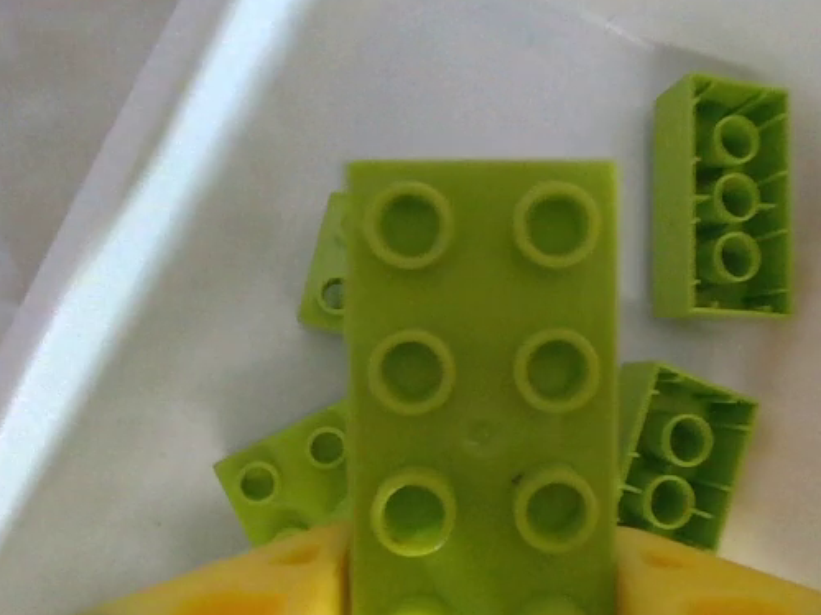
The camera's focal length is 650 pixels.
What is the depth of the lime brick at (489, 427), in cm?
7.8
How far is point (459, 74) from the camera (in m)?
0.176
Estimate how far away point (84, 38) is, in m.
0.159
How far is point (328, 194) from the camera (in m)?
0.166
